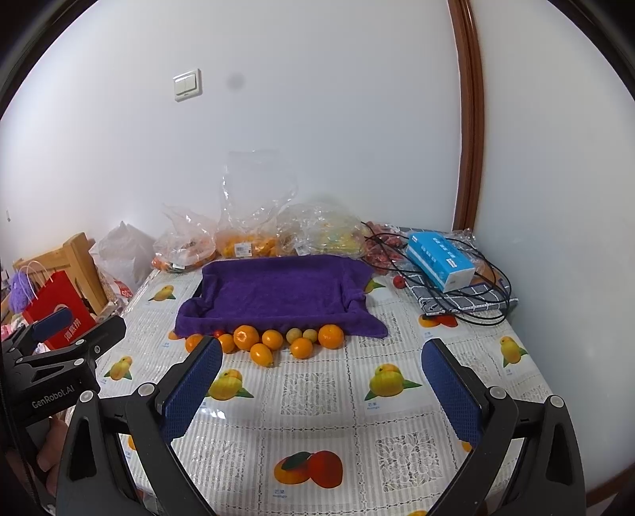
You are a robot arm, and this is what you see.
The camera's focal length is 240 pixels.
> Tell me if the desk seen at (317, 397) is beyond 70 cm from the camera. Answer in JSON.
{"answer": false}
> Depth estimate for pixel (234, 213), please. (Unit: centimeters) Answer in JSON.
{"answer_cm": 45.3}
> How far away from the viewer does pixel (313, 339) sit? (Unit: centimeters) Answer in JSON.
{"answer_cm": 39.1}
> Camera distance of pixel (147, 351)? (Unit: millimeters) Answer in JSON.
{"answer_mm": 374}
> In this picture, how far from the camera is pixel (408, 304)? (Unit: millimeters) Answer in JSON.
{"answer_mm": 461}
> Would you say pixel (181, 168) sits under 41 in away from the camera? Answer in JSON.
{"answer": true}
